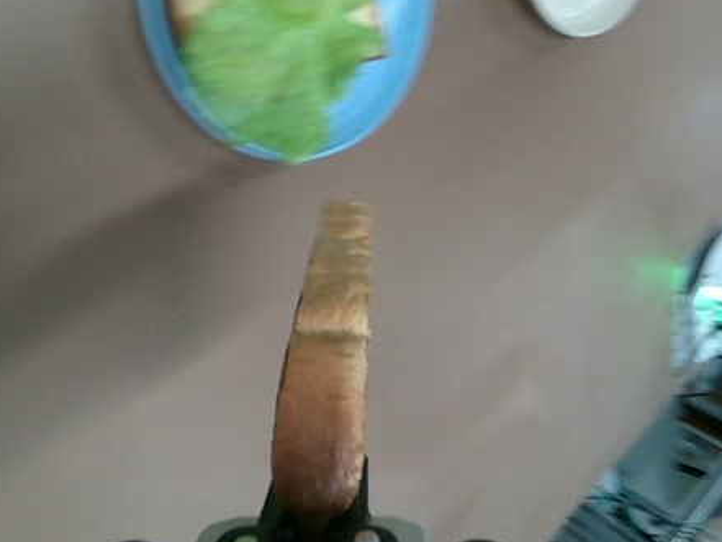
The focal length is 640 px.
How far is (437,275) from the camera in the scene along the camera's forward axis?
0.57m

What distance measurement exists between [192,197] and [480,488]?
518 mm

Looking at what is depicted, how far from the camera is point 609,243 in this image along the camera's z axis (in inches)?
29.41

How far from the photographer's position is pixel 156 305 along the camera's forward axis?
0.41m

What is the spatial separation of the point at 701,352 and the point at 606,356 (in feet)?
0.93

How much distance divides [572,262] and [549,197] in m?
0.10

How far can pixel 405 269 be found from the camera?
54.3 cm

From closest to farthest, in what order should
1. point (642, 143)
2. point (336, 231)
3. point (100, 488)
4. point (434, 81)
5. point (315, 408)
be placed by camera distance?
1. point (315, 408)
2. point (336, 231)
3. point (100, 488)
4. point (434, 81)
5. point (642, 143)

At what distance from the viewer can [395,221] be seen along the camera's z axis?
0.52 meters

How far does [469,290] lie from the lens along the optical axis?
606 mm

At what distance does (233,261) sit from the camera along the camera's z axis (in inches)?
17.13

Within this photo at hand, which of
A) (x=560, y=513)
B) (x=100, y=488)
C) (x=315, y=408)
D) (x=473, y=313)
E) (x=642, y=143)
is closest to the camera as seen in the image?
(x=315, y=408)

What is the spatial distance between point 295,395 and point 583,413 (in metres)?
0.80

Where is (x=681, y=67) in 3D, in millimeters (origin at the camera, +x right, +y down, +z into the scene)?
(372, -235, 723)

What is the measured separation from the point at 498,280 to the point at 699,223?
43.7 centimetres

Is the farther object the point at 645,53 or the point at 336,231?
the point at 645,53

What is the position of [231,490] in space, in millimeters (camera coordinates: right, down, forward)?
(-102, 172, 503)

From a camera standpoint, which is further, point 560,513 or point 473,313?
point 560,513

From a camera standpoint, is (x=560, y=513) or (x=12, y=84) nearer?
(x=12, y=84)

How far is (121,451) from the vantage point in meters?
0.43

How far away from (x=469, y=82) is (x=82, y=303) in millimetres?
339

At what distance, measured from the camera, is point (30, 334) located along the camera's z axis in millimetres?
366

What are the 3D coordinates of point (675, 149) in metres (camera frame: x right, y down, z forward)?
(0.388, -0.150, 0.775)
